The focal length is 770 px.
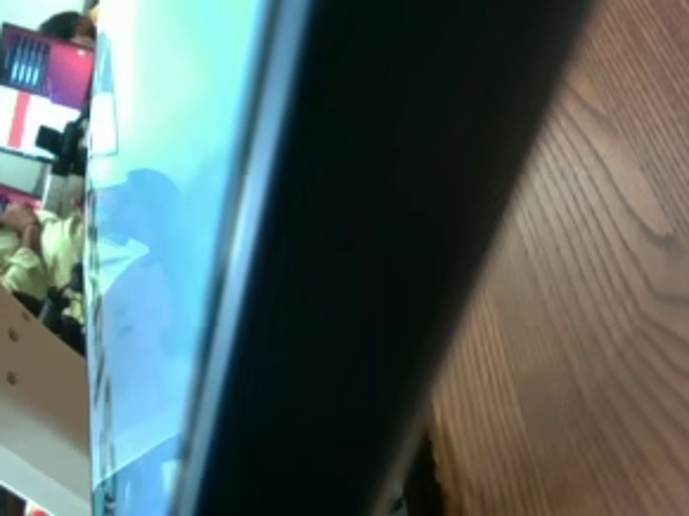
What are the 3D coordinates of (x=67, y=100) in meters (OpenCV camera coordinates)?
(-0.849, -0.490, 2.272)

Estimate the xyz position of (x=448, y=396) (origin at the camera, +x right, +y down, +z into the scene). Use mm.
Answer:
(62, 87, 503)

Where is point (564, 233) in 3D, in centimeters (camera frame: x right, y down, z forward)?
(11.6, -1.3, 45.4)

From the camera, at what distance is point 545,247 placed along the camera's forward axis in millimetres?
464

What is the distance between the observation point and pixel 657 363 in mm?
375

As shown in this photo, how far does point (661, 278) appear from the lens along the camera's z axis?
0.387 metres

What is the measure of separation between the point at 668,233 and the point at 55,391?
28.7cm

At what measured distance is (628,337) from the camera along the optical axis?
39.5 cm

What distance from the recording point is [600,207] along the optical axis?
0.436 meters

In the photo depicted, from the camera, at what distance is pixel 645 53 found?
1.447ft

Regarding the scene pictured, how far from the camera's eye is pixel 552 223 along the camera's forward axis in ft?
1.529

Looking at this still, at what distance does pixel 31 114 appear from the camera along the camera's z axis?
7.481ft

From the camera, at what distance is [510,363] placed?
0.461m

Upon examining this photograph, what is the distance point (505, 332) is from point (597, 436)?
0.312 feet
